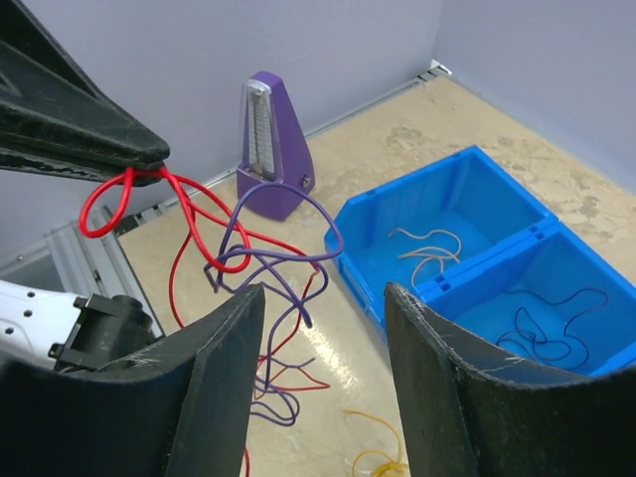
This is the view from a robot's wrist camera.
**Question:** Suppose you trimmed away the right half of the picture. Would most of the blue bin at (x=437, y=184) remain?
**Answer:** no

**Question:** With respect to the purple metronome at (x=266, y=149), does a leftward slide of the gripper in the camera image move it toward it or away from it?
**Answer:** toward it

